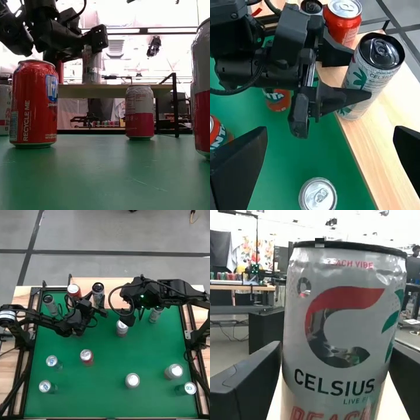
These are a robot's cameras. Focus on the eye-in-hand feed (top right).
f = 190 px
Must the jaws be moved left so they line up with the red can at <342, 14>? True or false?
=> false
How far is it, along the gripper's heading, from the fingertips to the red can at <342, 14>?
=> ~22.3 cm
